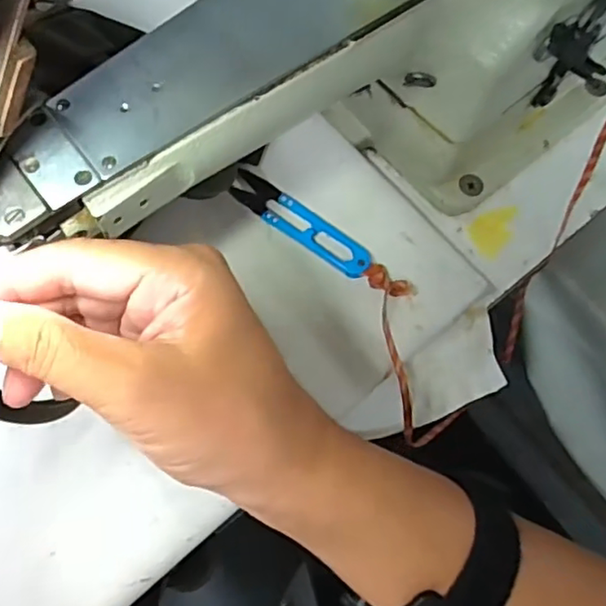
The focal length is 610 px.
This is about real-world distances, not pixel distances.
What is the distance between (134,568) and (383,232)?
224mm

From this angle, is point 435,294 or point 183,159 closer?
point 183,159

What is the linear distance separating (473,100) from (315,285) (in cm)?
13.0

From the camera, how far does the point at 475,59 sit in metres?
0.288

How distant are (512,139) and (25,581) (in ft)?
1.241

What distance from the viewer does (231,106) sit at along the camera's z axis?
0.779 ft

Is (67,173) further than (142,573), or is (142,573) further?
(142,573)

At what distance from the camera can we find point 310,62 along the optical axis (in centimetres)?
24.6

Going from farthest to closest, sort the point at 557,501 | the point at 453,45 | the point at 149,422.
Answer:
the point at 557,501, the point at 453,45, the point at 149,422

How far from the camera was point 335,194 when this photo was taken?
1.217 feet

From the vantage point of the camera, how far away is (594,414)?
0.701m

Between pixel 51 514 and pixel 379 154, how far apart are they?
0.948 ft

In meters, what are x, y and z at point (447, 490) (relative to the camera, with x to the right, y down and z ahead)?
(0.056, 0.073, 0.249)

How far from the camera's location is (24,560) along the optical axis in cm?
30.4

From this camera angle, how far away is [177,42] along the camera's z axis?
24.0 cm

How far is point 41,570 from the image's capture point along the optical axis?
0.305m

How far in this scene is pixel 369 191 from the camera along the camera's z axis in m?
0.371

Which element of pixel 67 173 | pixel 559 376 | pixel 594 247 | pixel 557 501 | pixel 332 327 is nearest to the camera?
pixel 67 173

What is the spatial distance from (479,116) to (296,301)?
0.467 feet

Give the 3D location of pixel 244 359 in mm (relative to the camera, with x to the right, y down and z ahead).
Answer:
(-20, 19, 211)

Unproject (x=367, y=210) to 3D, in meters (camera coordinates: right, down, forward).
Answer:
(0.038, -0.056, 0.368)

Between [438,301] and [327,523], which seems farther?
[438,301]

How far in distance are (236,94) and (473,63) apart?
12.4cm
